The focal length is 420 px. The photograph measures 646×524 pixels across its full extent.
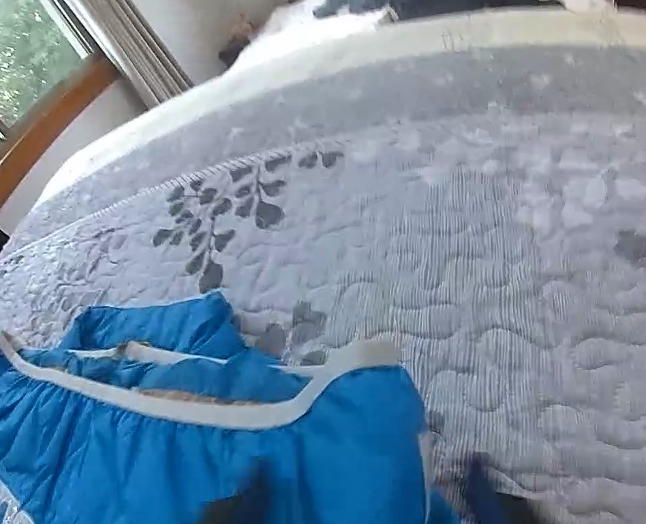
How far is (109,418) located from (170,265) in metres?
0.164

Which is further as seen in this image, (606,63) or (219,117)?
(219,117)

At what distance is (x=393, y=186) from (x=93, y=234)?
383 mm

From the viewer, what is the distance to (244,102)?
0.512m

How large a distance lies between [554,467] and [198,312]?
21.5 centimetres

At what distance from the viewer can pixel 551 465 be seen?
0.132 meters

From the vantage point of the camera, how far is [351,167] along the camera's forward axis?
1.021 feet

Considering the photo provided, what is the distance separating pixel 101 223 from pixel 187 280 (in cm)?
25.5

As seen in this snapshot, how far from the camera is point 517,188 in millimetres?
233

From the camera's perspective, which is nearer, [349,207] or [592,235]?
[592,235]

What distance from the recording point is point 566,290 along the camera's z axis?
0.585 feet

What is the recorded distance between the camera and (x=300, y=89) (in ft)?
1.508

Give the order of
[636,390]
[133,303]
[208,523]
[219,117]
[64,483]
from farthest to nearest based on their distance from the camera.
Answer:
[219,117] → [133,303] → [64,483] → [636,390] → [208,523]

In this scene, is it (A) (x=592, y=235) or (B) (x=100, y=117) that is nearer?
(A) (x=592, y=235)

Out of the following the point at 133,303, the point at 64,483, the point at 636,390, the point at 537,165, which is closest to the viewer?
the point at 636,390

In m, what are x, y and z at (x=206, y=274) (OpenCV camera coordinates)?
(-0.085, 0.007, 0.300)

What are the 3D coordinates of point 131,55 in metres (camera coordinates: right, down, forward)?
(-0.995, -1.120, 1.833)

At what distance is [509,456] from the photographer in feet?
0.465

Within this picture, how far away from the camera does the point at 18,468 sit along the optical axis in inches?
7.75

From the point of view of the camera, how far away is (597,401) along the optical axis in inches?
5.49

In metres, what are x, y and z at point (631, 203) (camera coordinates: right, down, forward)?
(0.173, -0.044, 0.193)

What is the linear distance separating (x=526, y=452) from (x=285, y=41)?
6.918 ft

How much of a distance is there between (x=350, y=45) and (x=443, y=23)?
4.97 inches
